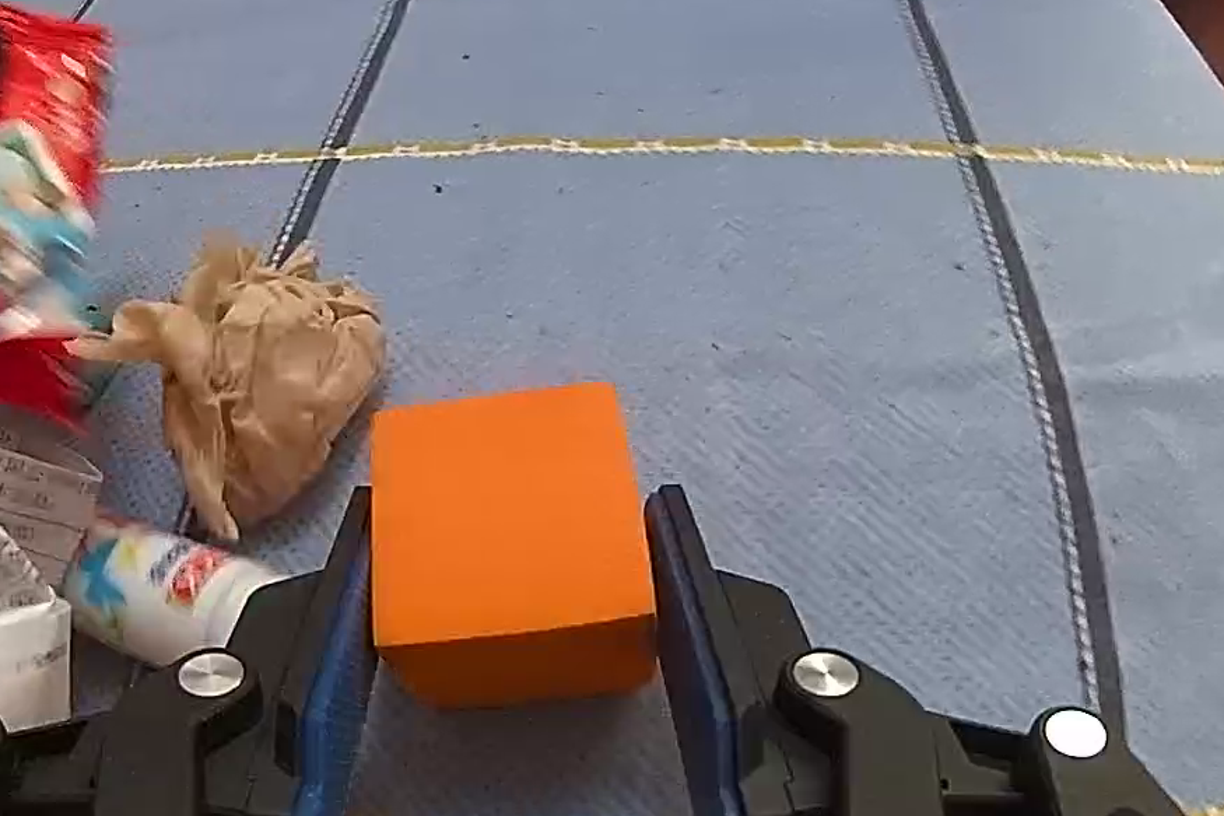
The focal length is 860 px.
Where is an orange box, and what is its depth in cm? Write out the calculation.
Location: (507, 507)
Opposite edges: (372, 565), (643, 533)
Span in the image = sqrt((643 - 372)^2 + (565 - 533)^2) = 273 px
Real span: about 3.4 cm
Distance = focal length * real span / span in the image = 860 * 3.4 / 273 = 10.7 cm
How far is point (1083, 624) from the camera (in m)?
0.111
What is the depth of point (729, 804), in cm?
6.3
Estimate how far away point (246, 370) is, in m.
0.140
